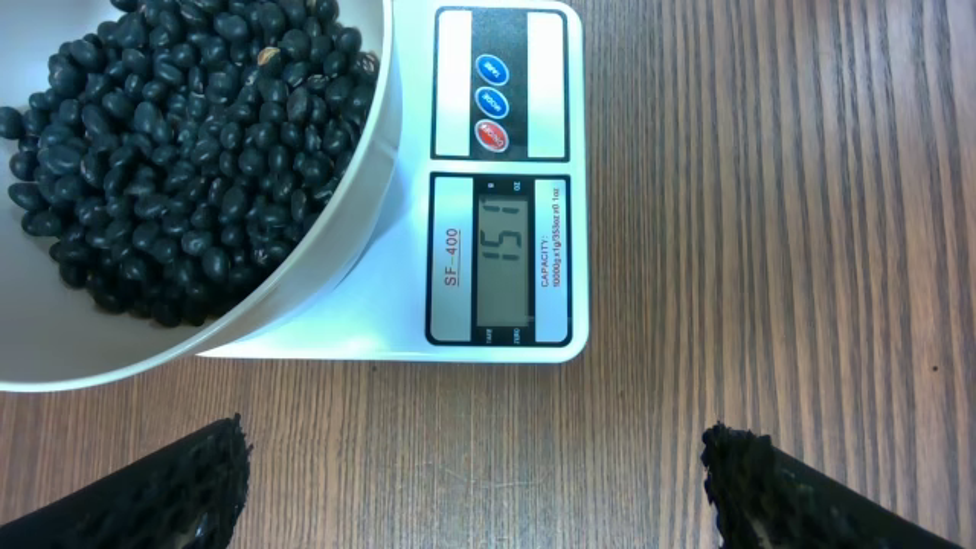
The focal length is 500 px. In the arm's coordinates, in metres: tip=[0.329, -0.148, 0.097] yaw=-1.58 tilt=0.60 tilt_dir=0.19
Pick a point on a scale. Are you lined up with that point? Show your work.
Scale: pixel (462, 290)
Going straight down, the gripper lands at: (521, 394)
Offset right in the image ≈ -0.021 m
Offset up in the image ≈ 0.041 m
Image right, in the arm's axes = (cos(yaw), sin(yaw)) = (cos(-1.58), sin(-1.58)) = (-0.009, -1.000)
Image up, in the arm's axes = (-sin(yaw), cos(yaw)) = (1.000, -0.009)
Move = offset right × image right + offset up × image up = -0.021 × (-0.009, -1.000) + 0.041 × (1.000, -0.009) = (0.041, 0.021) m
Target = tip + move = (0.329, -0.148) + (0.041, 0.021) = (0.370, -0.127) m
Length of the move = √(0.041² + 0.021²) = 0.046 m
Lined up (within 0.02 m)? 0.046 ≥ 0.02, so no
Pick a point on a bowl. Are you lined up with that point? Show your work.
Bowl: pixel (72, 348)
Going straight down, the gripper lands at: (521, 394)
Offset right in the image ≈ -0.123 m
Offset up in the image ≈ 0.017 m
Image right, in the arm's axes = (cos(yaw), sin(yaw)) = (cos(-1.58), sin(-1.58)) = (-0.009, -1.000)
Image up, in the arm's axes = (-sin(yaw), cos(yaw)) = (1.000, -0.009)
Move = offset right × image right + offset up × image up = -0.123 × (-0.009, -1.000) + 0.017 × (1.000, -0.009) = (0.018, 0.123) m
Target = tip + move = (0.329, -0.148) + (0.018, 0.123) = (0.347, -0.025) m
Length of the move = √(0.018² + 0.123²) = 0.124 m
Lined up (within 0.02 m)? 0.124 ≥ 0.02, so no
